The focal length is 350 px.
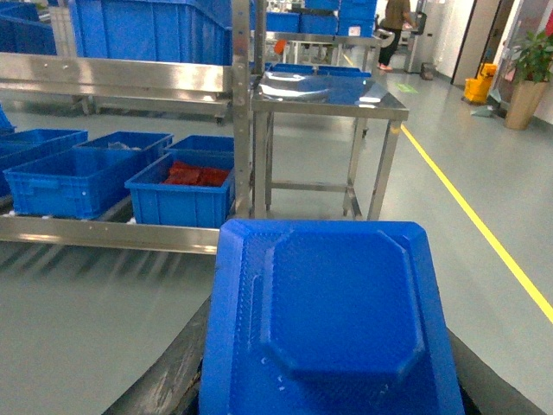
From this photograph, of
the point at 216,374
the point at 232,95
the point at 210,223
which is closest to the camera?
the point at 216,374

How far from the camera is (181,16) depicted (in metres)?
0.910

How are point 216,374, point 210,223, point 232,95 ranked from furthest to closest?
1. point 210,223
2. point 232,95
3. point 216,374

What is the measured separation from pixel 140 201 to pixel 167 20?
23.63 inches

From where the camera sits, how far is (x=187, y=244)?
1271 millimetres

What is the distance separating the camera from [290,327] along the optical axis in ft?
0.207

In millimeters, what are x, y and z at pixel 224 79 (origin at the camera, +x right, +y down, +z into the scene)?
(-171, -385, 984)

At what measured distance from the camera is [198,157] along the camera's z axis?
63.60 inches

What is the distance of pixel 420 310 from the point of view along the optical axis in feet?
0.216

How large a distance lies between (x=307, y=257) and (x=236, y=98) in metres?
1.119

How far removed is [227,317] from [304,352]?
0.051 ft

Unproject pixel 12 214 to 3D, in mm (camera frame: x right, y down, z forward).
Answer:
(-1020, -5, 1301)

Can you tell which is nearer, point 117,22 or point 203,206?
point 117,22

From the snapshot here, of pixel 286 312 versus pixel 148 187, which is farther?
pixel 148 187

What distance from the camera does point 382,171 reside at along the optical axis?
1.320 meters

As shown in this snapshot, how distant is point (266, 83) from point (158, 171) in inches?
23.01

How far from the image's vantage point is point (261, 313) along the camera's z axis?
64 millimetres

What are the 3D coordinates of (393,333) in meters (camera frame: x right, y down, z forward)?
(0.020, 0.021, 0.063)

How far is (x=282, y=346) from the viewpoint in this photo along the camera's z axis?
0.062 meters

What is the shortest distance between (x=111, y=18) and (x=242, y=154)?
0.529m

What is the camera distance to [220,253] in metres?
0.071

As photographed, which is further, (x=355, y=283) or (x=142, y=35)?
(x=142, y=35)

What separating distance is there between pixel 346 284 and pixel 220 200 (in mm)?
1183
